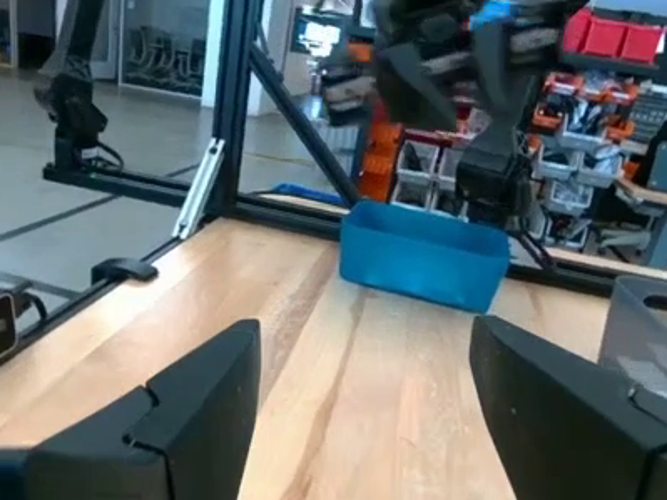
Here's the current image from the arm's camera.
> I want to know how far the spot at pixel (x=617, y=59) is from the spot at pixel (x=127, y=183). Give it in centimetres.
186
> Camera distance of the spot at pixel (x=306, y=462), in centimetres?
34
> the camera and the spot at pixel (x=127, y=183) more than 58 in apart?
no
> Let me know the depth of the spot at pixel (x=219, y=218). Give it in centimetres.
75
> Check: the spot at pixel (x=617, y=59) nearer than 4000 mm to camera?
yes
